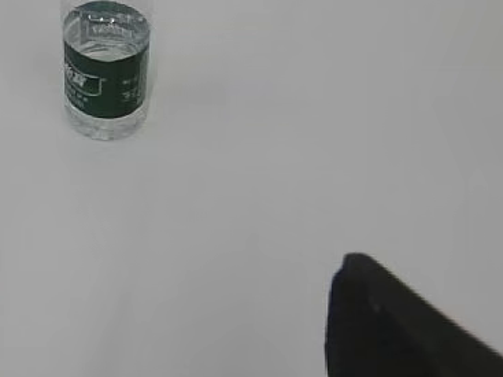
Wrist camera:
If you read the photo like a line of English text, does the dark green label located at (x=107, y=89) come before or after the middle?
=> before
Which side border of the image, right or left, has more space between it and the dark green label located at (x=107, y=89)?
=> right
